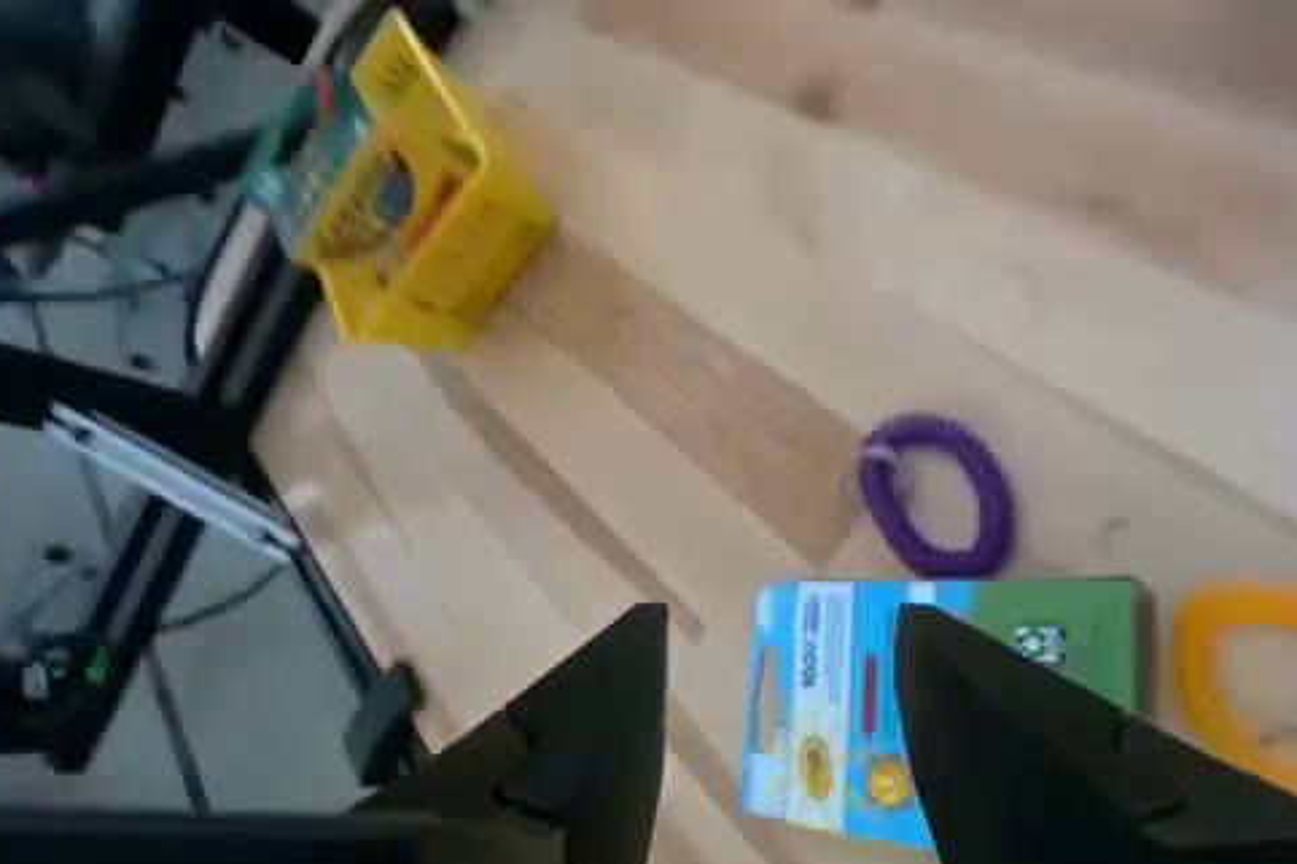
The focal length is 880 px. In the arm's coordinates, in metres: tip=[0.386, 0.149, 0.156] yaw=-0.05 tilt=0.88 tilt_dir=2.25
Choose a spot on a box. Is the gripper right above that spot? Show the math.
Box: at (827, 781)
Spot straight below the gripper: (1126, 682)
Offset right in the picture ≈ -0.077 m
Offset up in the picture ≈ -0.028 m
Picture right, in the arm's axes = (cos(yaw), sin(yaw)) = (cos(-0.05), sin(-0.05)) = (0.999, -0.050)
Picture up, in the arm's axes = (-sin(yaw), cos(yaw)) = (0.050, 0.999)
Move = offset right × picture right + offset up × picture up = -0.077 × (0.999, -0.050) + (-0.028) × (0.050, 0.999) = (-0.078, -0.024) m
Goal = tip + move = (0.386, 0.149) + (-0.078, -0.024) = (0.308, 0.125) m
Distance to move = √((-0.078)² + (-0.024)²) = 0.082 m
Lined up (within 0.02 m)? 0.082 ≥ 0.02, so no
